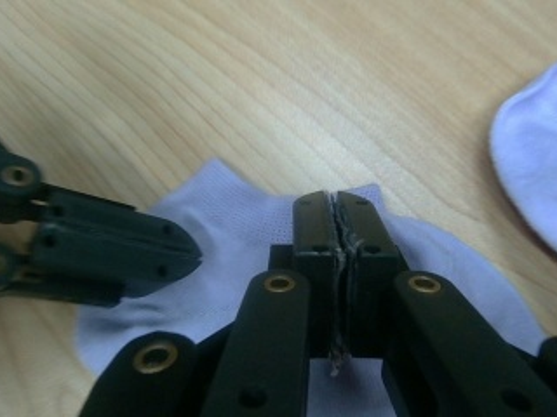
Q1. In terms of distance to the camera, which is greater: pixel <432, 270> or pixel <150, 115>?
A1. pixel <150, 115>

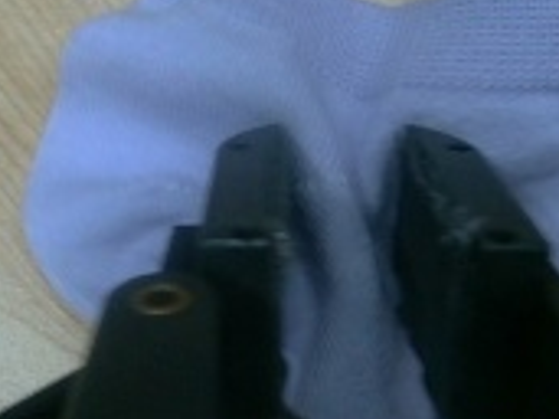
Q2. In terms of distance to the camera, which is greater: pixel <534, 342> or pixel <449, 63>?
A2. pixel <449, 63>

